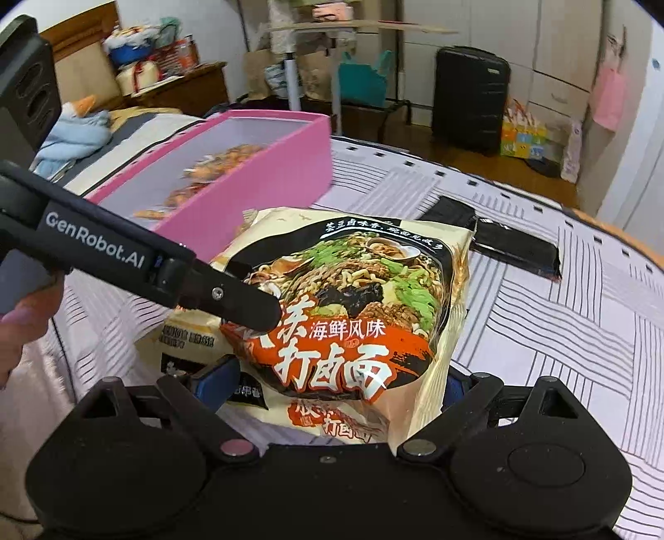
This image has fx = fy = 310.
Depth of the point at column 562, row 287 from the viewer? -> 27.9 centimeters.
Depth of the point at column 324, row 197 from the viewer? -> 41.6 centimeters.
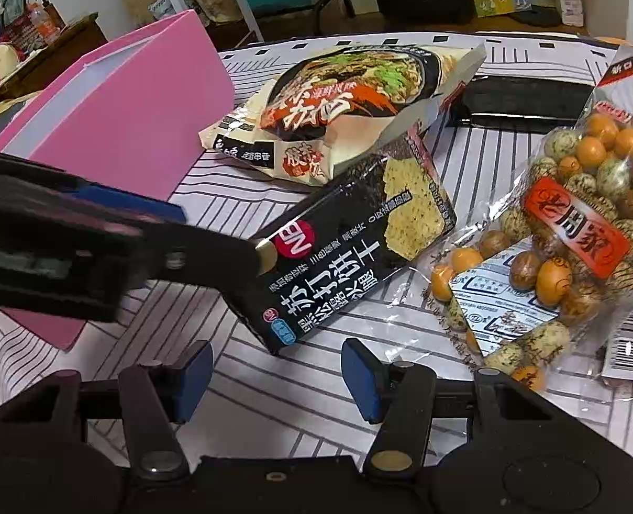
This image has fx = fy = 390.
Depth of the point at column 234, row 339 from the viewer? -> 20.2 centimeters.
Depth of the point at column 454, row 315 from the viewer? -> 15.7 centimeters.
